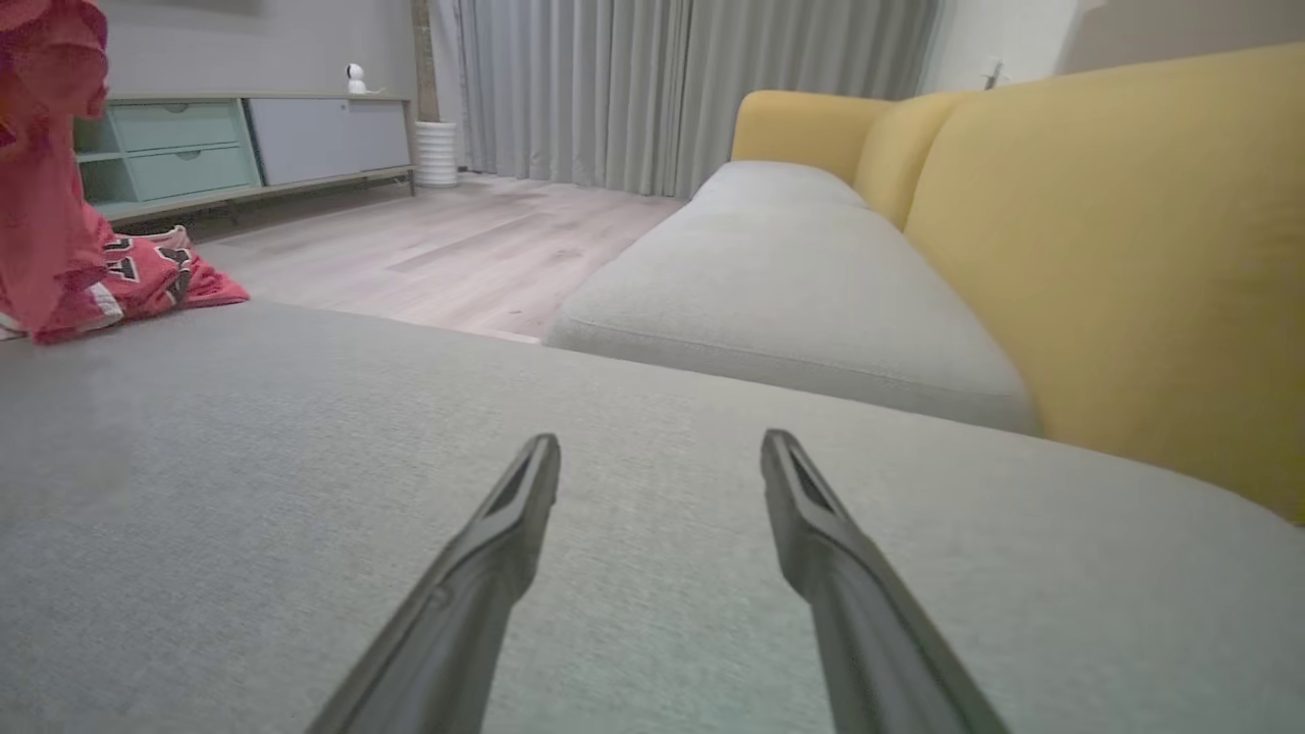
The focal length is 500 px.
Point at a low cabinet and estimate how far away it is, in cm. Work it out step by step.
Location: (225, 144)
Endpoints: (238, 95), (251, 197)
Span in the image = √((251 - 238)² + (197 - 95)²) = 103 px
True span ≈ 36.6 cm
Depth = focal length × true span / span in the image = 500 × 36.6 / 103 = 177.7 cm
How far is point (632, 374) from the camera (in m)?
0.378
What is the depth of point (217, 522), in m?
0.210
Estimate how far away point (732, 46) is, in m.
3.079
